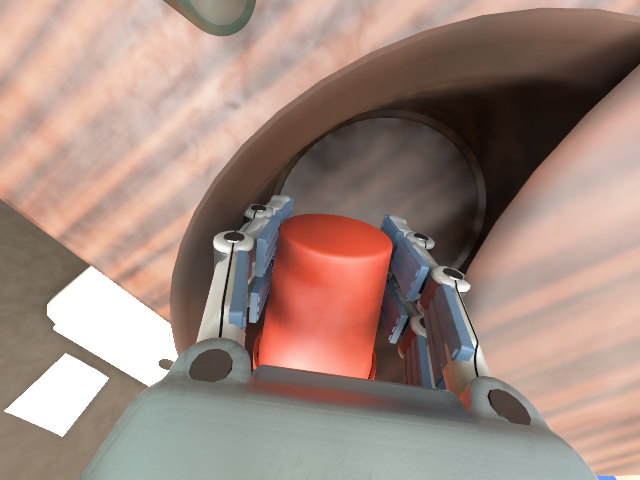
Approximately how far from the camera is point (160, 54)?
0.21m

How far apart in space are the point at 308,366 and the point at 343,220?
7.9cm

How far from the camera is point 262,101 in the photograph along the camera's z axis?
22.7 cm

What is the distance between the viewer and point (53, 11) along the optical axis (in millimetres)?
196

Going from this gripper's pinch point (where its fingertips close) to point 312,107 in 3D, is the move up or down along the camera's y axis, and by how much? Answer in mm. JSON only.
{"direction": "up", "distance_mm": 49}

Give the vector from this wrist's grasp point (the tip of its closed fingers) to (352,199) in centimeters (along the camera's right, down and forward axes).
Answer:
(2.8, -5.1, 11.6)

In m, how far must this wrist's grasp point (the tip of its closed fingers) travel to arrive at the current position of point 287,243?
0.05

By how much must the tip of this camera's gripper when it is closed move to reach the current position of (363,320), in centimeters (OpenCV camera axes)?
(1.3, 3.1, -3.4)

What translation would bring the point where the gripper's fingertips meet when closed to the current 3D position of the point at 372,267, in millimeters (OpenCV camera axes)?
(15, 5, -44)

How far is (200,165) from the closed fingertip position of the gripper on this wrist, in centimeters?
18.8

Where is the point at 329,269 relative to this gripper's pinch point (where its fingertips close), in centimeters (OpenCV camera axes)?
(-0.4, 0.5, -4.8)

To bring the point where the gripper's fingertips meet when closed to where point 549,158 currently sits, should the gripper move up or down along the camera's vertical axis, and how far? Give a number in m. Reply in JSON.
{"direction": "up", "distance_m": 0.032}

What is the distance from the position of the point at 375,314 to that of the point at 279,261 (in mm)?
55

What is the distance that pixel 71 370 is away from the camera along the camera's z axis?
0.89 meters

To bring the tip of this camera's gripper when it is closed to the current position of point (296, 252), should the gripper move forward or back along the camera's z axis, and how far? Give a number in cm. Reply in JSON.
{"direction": "back", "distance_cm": 4.4}

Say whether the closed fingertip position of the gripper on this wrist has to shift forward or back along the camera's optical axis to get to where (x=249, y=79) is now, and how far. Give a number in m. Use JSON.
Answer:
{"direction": "forward", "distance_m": 0.071}

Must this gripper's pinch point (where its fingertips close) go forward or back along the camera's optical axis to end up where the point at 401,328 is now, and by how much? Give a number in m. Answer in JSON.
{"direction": "back", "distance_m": 0.031}

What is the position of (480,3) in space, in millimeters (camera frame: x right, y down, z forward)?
(132, -194, 199)

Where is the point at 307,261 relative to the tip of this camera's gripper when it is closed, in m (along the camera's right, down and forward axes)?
(-0.013, 0.002, -0.046)

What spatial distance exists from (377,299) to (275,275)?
2.02 inches
